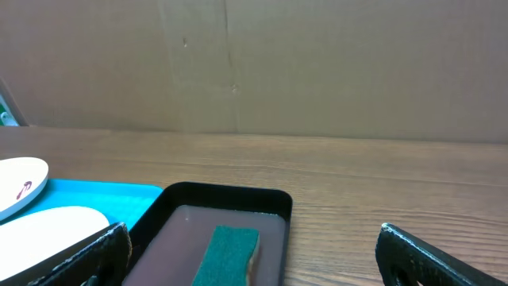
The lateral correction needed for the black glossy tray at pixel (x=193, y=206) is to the left.
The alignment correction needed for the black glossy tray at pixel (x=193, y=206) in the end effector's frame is 9.1 cm left and 18.2 cm down.
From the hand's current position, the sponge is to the left.
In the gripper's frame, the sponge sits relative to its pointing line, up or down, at 15.2 cm down.
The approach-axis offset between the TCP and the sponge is 10.8 cm.
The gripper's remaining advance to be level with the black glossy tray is 24.3 cm.
